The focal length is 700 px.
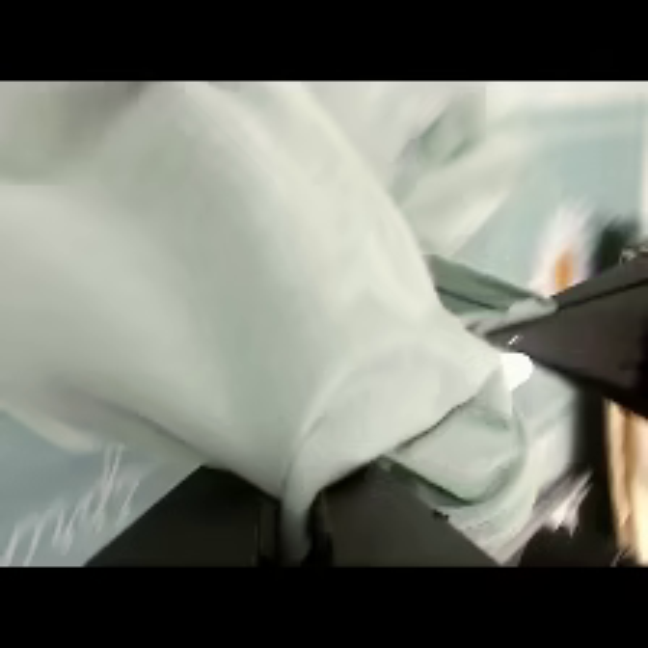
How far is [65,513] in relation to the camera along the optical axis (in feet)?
1.002

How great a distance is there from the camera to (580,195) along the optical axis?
1.958 feet

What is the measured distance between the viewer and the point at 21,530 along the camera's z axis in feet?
0.961

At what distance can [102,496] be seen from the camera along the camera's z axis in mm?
317

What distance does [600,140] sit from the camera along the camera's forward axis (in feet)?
2.015

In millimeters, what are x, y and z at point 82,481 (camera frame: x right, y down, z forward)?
(-98, 65, 309)

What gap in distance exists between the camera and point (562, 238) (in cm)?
58.3

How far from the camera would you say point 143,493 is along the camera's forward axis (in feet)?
1.087

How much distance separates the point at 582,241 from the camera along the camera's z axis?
611 millimetres

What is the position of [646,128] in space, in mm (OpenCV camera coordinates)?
(335, -201, 675)

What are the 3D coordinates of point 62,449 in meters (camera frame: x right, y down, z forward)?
(-0.104, 0.050, 0.301)

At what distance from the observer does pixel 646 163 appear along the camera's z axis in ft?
2.247
